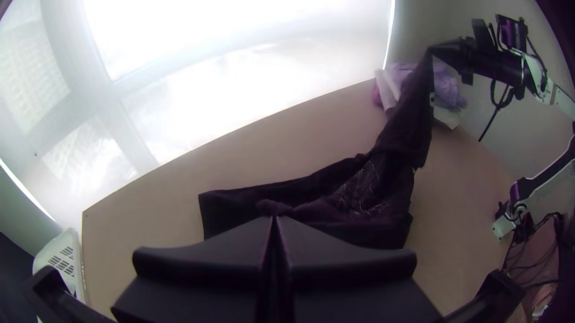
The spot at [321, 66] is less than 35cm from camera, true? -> No
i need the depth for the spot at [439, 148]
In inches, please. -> 17.6
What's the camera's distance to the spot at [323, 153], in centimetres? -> 46.9
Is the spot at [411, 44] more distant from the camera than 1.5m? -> No
